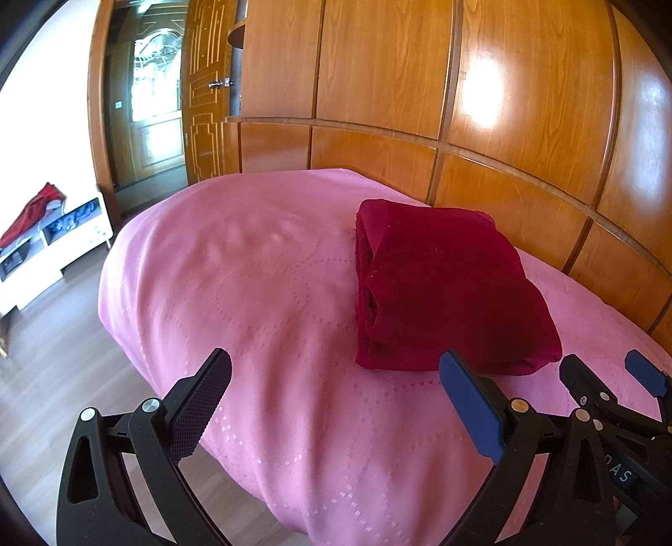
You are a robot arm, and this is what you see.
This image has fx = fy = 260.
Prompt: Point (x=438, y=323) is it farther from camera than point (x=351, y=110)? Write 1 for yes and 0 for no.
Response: 0

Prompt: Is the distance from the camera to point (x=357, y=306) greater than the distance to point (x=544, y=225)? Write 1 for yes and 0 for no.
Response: 0

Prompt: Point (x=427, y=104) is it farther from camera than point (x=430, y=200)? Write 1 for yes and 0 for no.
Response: 0

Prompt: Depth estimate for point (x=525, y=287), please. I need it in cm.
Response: 21

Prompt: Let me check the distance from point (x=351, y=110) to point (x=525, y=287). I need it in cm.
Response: 62

